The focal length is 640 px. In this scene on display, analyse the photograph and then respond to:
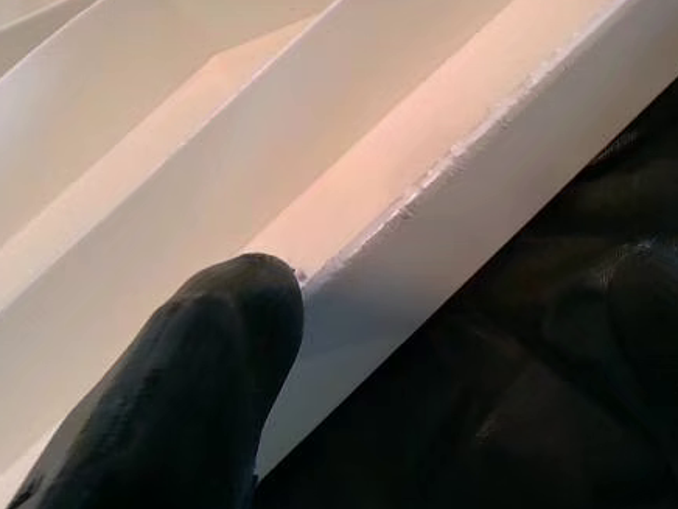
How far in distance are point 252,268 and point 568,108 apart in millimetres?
62

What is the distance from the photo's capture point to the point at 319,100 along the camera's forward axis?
14.7 centimetres

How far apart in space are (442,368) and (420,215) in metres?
0.031

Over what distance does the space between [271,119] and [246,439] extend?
8.6 centimetres

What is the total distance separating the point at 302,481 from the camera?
12.3 centimetres

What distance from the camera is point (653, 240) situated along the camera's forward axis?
0.111 meters

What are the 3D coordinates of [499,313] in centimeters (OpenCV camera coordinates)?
(3.0, 1.1, 11.6)

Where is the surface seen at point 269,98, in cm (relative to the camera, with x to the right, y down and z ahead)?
(-1.5, -3.5, 14.4)

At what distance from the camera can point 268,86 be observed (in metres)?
0.144

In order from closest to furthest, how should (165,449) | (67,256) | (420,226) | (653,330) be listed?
(165,449) < (653,330) < (420,226) < (67,256)

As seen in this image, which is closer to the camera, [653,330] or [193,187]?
[653,330]

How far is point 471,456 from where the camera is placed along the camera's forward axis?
11.0 cm

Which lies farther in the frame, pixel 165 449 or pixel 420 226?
pixel 420 226

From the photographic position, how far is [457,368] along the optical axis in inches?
4.55

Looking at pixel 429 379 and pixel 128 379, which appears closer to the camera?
pixel 128 379

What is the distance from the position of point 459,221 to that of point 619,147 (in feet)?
0.134

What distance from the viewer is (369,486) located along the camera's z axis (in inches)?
4.58

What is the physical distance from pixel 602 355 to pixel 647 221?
2.9cm

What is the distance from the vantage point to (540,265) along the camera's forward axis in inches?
4.59

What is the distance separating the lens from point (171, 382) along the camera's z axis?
0.066 m

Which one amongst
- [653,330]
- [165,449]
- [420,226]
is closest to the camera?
[165,449]

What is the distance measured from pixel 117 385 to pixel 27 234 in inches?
6.12

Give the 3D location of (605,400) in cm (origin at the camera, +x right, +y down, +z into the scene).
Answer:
(4.5, 2.5, 10.1)
